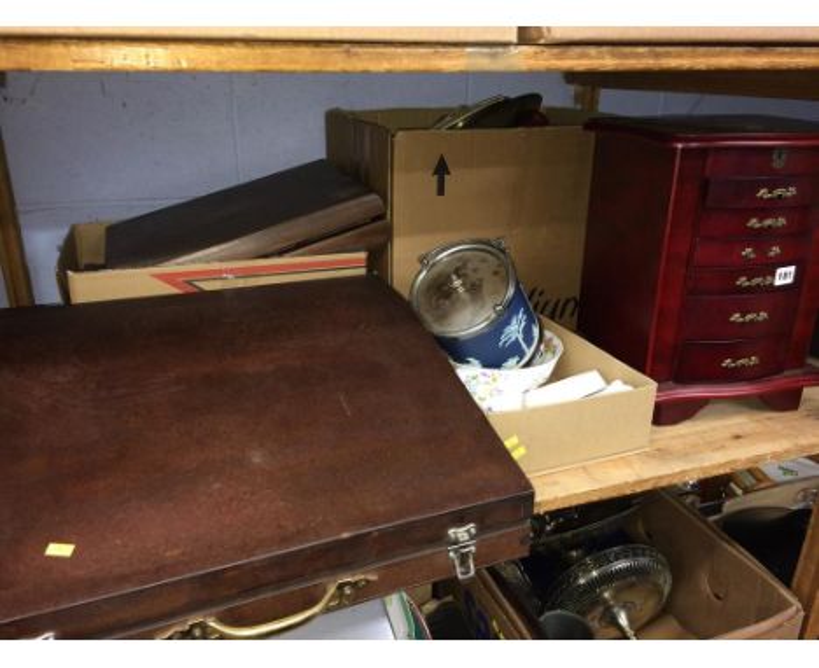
Input: Before I go further, how long is the blue and white ceramic biscuit barrel located at (x=476, y=305)? Answer in a sentence.
Output: I'd guess 0.18 m.
Input: What would you say the width of the blue and white ceramic biscuit barrel located at (x=476, y=305) is? Tell me briefly.
Output: Something like 0.12 m.
Input: Distance of the blue and white ceramic biscuit barrel located at (x=476, y=305) from the lens? Answer in a sentence.
Output: It's about 1.24 m away.
